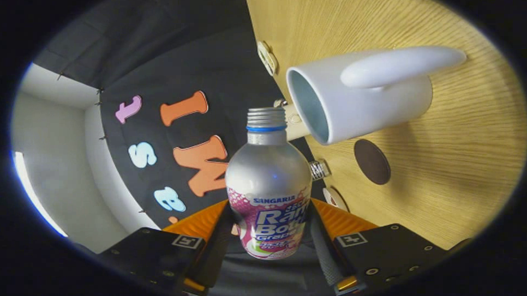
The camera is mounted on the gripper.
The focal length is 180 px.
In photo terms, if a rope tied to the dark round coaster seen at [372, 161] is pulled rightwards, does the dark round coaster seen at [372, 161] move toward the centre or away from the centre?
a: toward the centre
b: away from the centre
b

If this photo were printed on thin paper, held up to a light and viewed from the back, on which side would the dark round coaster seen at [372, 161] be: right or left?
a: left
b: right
a

